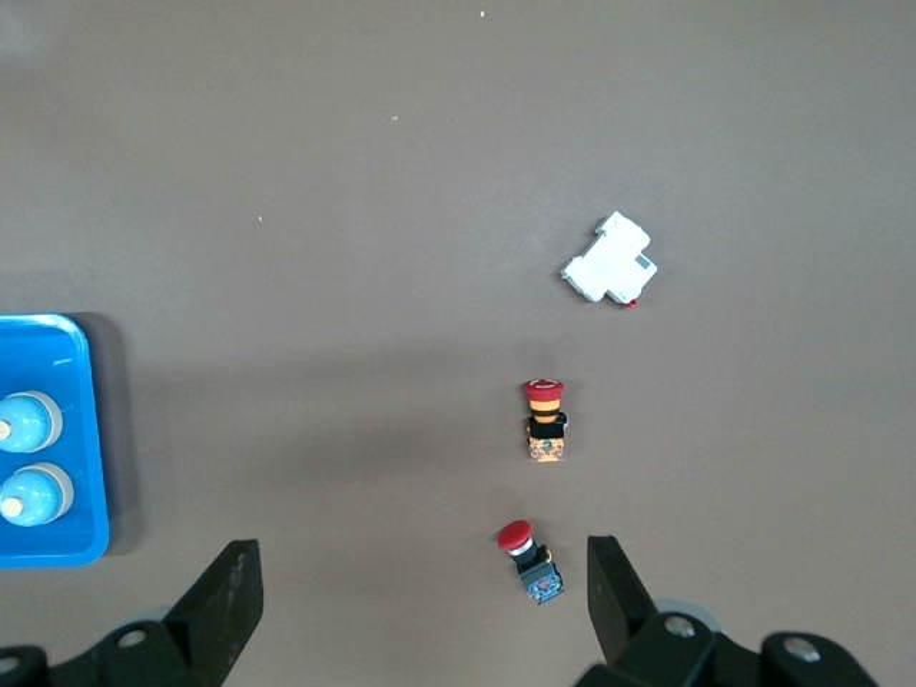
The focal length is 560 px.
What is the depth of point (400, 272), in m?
0.556
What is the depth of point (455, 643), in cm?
59.9
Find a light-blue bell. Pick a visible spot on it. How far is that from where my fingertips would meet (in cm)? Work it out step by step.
Where the fingertips would meet: at (424, 547), depth ≈ 16.4 cm
Light-blue bell: at (30, 414), depth ≈ 55.0 cm
Forward = object depth - fingertip depth = 55.0 - 16.4 = 38.6 cm
Right of the fingertips ≈ -42.1 cm
Down from the fingertips ≈ 0.9 cm
Distance = √(forward² + right² + down²) = √(38.6² + (-42.1)² + 0.9²) = 57.1 cm
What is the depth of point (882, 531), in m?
0.566
